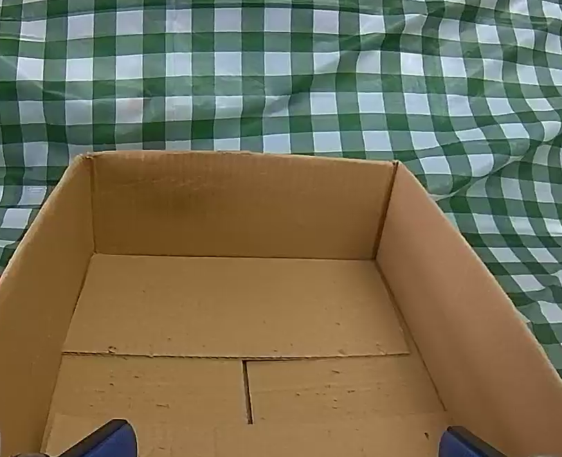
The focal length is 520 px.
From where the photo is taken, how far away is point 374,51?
65.1 cm

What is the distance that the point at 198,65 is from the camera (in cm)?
61.9

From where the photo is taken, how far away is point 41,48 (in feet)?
1.858

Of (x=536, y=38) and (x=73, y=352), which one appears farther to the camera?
(x=536, y=38)

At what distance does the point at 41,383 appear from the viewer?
297mm

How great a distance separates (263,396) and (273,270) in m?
0.151

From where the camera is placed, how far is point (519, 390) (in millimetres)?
243

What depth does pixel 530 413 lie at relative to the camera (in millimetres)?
229

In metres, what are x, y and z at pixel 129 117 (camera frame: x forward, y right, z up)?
(0.602, -0.183, 0.139)

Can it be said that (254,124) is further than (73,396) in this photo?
Yes

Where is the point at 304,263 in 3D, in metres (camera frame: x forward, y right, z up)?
(0.478, 0.021, -0.032)

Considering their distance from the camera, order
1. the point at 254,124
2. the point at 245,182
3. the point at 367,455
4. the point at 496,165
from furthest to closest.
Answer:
the point at 254,124
the point at 496,165
the point at 245,182
the point at 367,455

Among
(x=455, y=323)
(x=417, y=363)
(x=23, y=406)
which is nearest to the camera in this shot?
(x=23, y=406)

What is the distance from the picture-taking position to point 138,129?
0.610 m

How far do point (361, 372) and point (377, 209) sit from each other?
0.164 m

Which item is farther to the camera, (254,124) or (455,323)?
(254,124)

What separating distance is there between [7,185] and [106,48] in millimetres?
214

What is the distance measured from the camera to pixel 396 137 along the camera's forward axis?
2.082ft

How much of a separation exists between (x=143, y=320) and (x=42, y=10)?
1.450 feet

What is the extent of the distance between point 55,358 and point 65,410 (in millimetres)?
41

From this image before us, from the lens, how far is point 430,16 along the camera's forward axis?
64.9cm

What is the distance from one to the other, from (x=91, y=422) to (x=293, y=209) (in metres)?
0.251

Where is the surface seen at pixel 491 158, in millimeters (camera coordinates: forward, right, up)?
(587, 253, 90)
